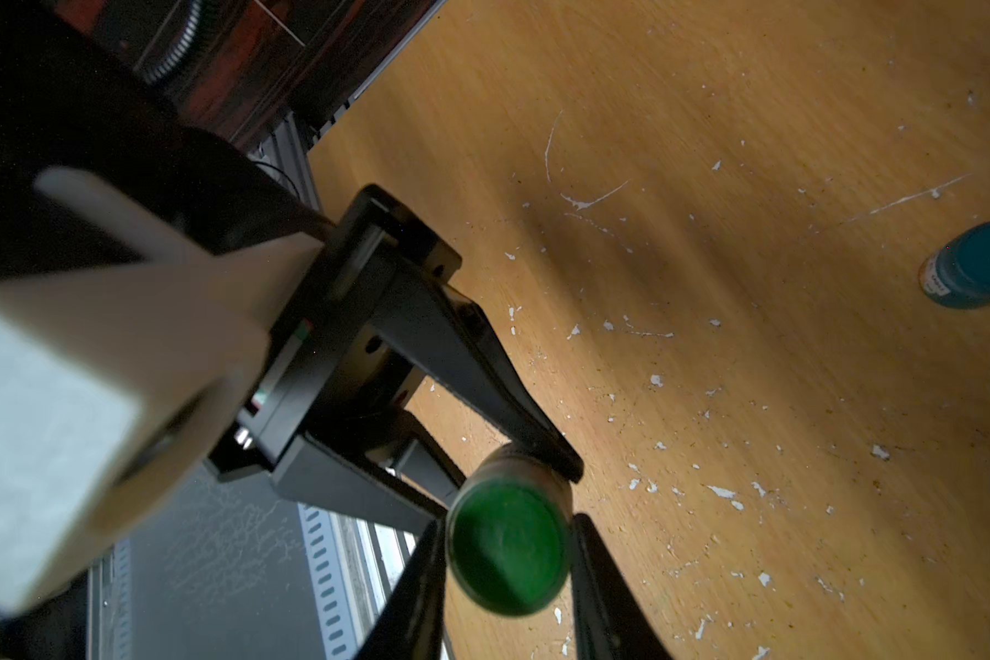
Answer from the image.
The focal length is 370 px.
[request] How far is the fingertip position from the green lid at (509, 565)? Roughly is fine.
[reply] Roughly 1 cm.
